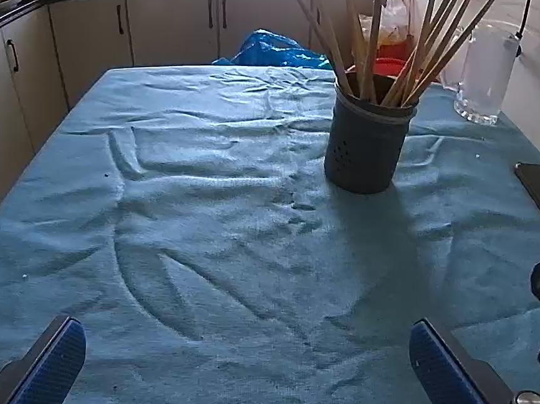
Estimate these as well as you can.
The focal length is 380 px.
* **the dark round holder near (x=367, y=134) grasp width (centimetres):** 7.1
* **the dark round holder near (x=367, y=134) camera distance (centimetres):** 33.4
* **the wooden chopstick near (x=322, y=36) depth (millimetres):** 311
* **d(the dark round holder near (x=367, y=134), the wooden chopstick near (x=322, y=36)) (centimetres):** 9.8
